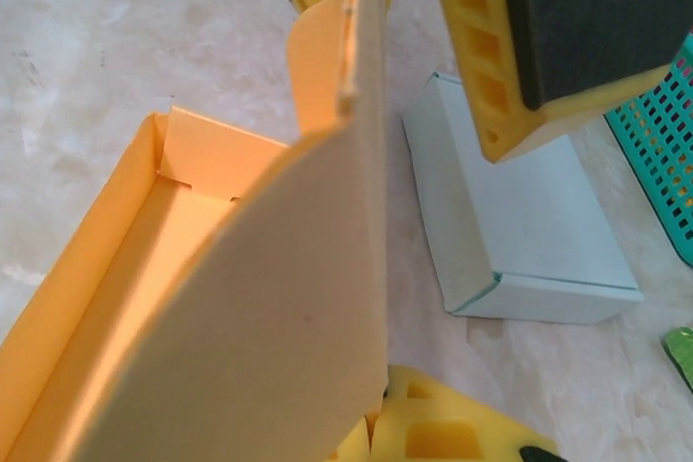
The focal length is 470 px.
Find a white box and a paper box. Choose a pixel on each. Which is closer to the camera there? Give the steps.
White box: pixel (526, 248), depth: about 24.0 cm
Paper box: pixel (195, 356), depth: about 4.0 cm
Depths: 4.0 < 24.0
Closer: paper box
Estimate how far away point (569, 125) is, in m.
0.10
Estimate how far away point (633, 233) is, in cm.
36.3
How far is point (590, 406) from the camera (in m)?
0.25
